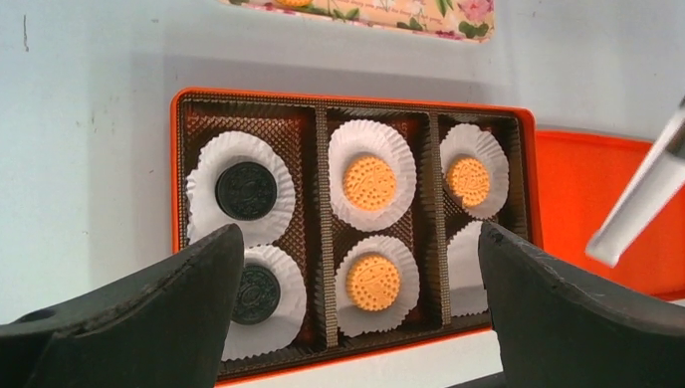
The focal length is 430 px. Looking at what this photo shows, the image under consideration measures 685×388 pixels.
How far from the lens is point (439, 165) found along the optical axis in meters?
0.37

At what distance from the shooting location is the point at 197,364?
0.11 m

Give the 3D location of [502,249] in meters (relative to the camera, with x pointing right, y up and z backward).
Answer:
(0.046, -0.016, -0.121)

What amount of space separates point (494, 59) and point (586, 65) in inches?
5.98

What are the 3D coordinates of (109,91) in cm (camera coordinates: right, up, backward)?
(-17.2, 7.6, -32.2)

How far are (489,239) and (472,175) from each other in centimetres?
29.8

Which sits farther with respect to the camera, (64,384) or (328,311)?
(328,311)

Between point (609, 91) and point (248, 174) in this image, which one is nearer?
point (248, 174)

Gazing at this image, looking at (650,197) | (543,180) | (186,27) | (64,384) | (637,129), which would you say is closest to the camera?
(64,384)

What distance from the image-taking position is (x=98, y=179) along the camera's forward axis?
0.32m

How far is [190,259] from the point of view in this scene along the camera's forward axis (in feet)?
0.36

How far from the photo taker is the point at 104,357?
0.240ft

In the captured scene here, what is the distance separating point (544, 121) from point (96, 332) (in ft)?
1.66

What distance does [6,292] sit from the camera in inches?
11.55

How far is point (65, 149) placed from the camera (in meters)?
0.31

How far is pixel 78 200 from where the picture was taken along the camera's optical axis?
0.31 meters

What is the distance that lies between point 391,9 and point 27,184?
1.099ft

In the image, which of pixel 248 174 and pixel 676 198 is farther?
pixel 676 198

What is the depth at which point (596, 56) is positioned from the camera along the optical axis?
1.724 ft

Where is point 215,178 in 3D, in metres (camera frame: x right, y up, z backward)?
(-0.098, 0.012, -0.336)

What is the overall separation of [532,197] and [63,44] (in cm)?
41.2

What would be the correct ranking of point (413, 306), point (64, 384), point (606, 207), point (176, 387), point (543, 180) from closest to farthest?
1. point (64, 384)
2. point (176, 387)
3. point (413, 306)
4. point (543, 180)
5. point (606, 207)

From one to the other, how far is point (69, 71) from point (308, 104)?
0.17 metres
